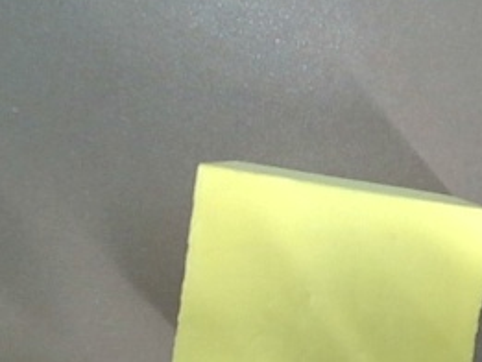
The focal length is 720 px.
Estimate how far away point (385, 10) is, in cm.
20.2
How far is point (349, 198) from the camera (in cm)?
14.8
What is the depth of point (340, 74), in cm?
20.4
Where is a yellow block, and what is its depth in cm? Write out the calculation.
Pixel: (333, 298)
Opposite edges: (181, 299), (473, 341)
Size in the image = sqrt((473 - 181)^2 + (341 - 299)^2) = 295 px
Actual size ≈ 6.2 cm
Distance from the camera = focal length * actual size / size in the image = 720 * 6.2 / 295 = 15.1 cm
